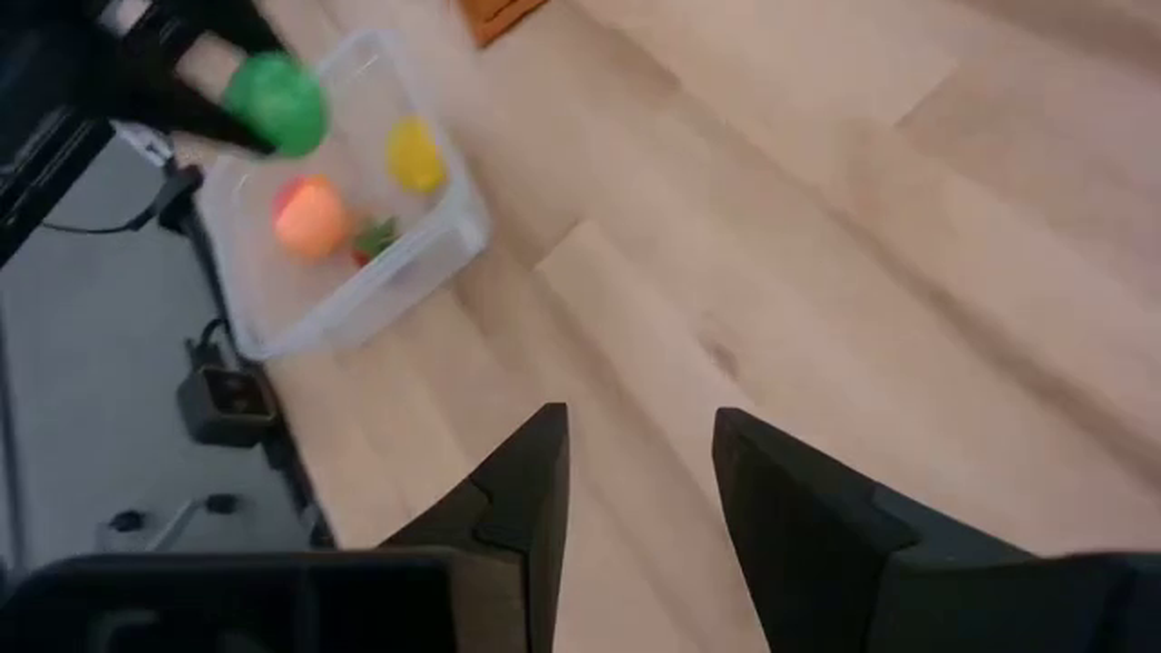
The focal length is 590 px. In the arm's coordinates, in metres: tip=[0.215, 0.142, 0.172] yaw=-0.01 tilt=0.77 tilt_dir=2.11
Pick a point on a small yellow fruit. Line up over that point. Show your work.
Small yellow fruit: at (418, 169)
Spot straight below the gripper: (784, 473)
Error right in the image ≈ -0.192 m
Error up in the image ≈ 0.184 m
Image right, in the arm's axes = (cos(yaw), sin(yaw)) = (cos(-0.01), sin(-0.01)) = (1.000, -0.010)
Image up, in the arm's axes = (-sin(yaw), cos(yaw)) = (0.010, 1.000)
Move = error right × image right + error up × image up = -0.192 × (1.000, -0.010) + 0.184 × (0.010, 1.000) = (-0.190, 0.186) m
New position = tip + move = (0.215, 0.142) + (-0.190, 0.186) = (0.025, 0.328) m
Distance to move = √((-0.190)² + 0.186²) = 0.266 m
Lined up already (within 0.02 m)? 0.266 ≥ 0.02, so no
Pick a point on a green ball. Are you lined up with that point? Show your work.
Green ball: at (276, 100)
Spot straight below the gripper: (784, 473)
Error right in the image ≈ -0.195 m
Error up in the image ≈ 0.171 m
Image right, in the arm's axes = (cos(yaw), sin(yaw)) = (cos(-0.01), sin(-0.01)) = (1.000, -0.010)
Image up, in the arm's axes = (-sin(yaw), cos(yaw)) = (0.010, 1.000)
Move = error right × image right + error up × image up = -0.195 × (1.000, -0.010) + 0.171 × (0.010, 1.000) = (-0.193, 0.173) m
New position = tip + move = (0.215, 0.142) + (-0.193, 0.173) = (0.022, 0.315) m
Distance to move = √((-0.193)² + 0.173²) = 0.259 m
Lined up (within 0.02 m)? 0.259 ≥ 0.02, so no
